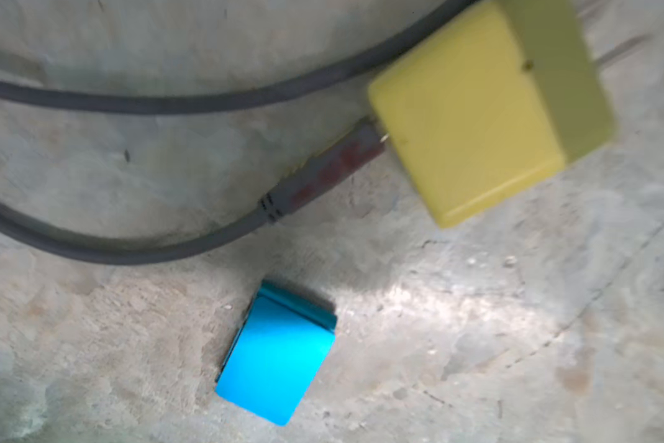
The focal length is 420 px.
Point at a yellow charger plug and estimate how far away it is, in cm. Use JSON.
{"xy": [490, 105], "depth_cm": 9.6}
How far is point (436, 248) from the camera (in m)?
0.134
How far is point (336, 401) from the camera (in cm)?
15.3
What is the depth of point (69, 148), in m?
0.132
